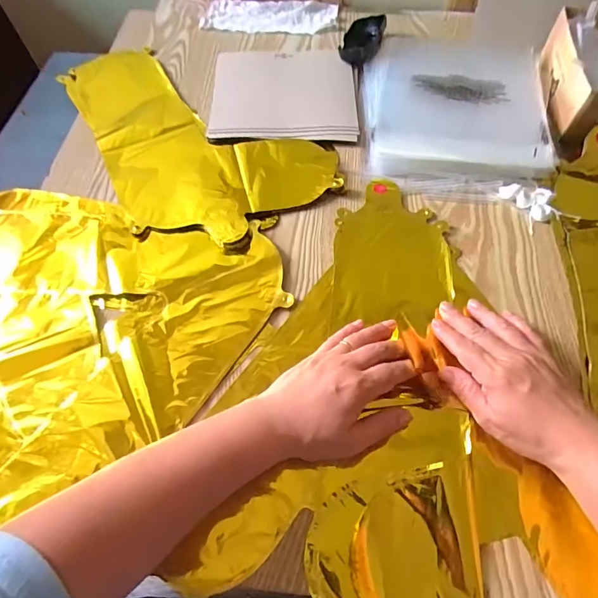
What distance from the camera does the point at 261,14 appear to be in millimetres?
700

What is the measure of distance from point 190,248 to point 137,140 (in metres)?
0.21

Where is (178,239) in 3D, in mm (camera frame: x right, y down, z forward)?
(-135, -66, 467)

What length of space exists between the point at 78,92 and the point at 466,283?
1.967 ft

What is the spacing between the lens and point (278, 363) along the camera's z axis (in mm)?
393

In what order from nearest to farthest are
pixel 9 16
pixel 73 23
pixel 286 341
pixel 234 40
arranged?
pixel 286 341 < pixel 234 40 < pixel 9 16 < pixel 73 23

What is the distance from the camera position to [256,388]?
382mm

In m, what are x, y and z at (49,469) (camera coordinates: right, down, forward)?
(-0.207, 0.141, 0.345)

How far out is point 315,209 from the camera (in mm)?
487

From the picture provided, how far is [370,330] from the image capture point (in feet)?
1.23

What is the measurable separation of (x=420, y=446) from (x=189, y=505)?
0.19m

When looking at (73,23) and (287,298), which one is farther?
(73,23)

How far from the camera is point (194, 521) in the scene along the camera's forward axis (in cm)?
29.0

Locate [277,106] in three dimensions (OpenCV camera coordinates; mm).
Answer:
(-30, -268, 578)

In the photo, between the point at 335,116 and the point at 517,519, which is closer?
the point at 517,519

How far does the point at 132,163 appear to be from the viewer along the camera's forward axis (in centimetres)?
52.9

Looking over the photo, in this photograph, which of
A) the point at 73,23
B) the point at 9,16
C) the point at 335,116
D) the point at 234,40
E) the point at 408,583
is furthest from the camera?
the point at 73,23

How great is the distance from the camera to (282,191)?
49.2 centimetres

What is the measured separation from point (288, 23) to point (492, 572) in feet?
2.54

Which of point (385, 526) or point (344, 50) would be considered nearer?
point (385, 526)

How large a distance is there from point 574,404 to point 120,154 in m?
0.56

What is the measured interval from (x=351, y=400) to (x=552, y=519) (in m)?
0.18

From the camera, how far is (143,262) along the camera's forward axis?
45.1 centimetres
